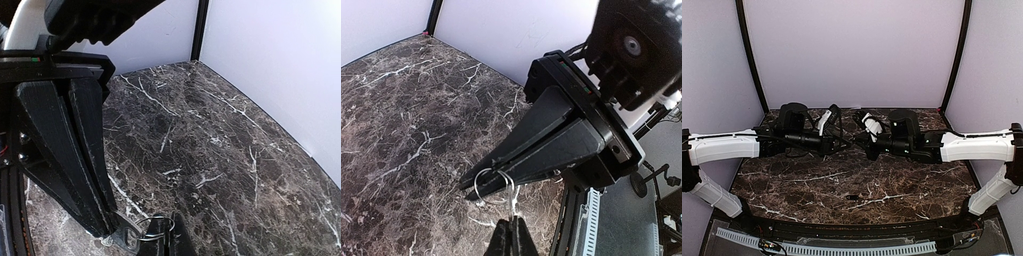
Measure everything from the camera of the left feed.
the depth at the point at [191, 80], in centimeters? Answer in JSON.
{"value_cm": 63.3}

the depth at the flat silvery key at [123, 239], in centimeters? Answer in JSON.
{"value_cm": 7.7}

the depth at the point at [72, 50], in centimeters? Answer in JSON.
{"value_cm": 9.7}

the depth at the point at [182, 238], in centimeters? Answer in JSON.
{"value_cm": 6.7}

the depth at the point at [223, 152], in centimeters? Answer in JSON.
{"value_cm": 41.6}

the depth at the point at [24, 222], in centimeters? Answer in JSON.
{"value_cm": 24.9}

